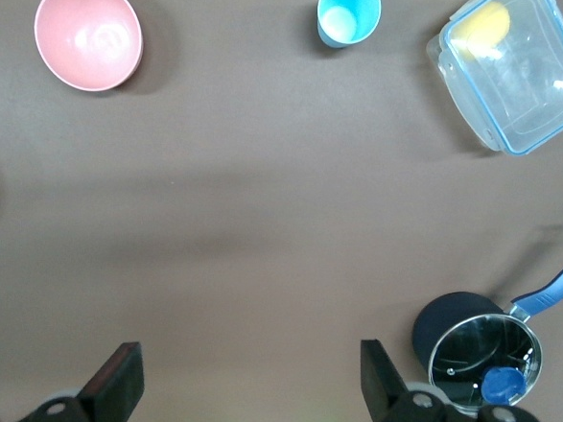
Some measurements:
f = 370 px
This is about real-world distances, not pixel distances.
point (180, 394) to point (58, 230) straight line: 0.349 m
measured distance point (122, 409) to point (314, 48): 0.519 m
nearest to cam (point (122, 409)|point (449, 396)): point (122, 409)
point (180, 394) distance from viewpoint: 0.648 m
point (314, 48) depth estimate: 0.536 m
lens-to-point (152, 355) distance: 0.631 m
